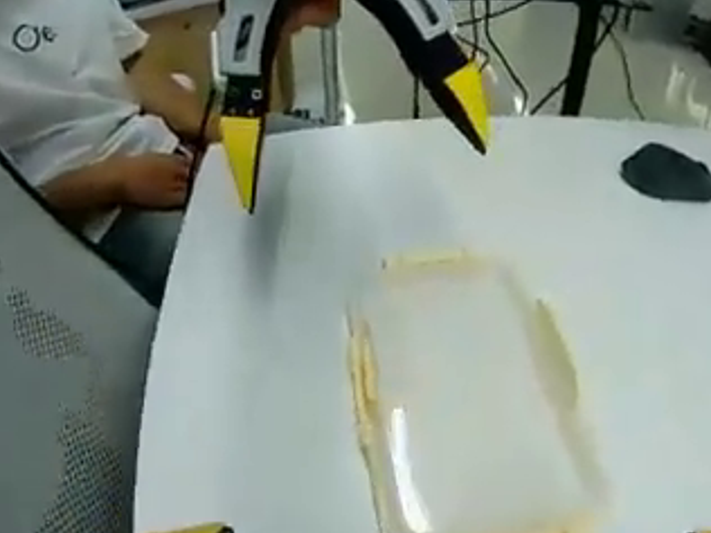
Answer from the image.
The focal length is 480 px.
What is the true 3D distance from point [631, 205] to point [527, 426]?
approximately 23.9 centimetres

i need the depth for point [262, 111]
approximately 23.3 centimetres

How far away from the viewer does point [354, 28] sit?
approximately 227.8 centimetres

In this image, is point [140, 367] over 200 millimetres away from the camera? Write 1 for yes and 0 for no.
1

